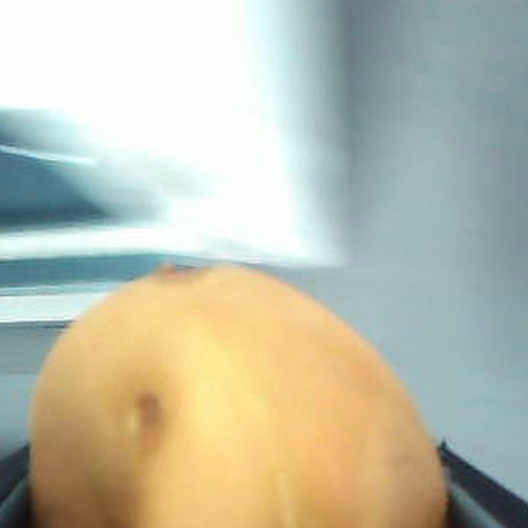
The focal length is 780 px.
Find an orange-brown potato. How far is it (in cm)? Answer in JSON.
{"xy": [237, 483], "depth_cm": 8.5}
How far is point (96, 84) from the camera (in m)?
0.249
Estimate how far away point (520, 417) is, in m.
0.387
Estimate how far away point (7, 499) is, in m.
0.104
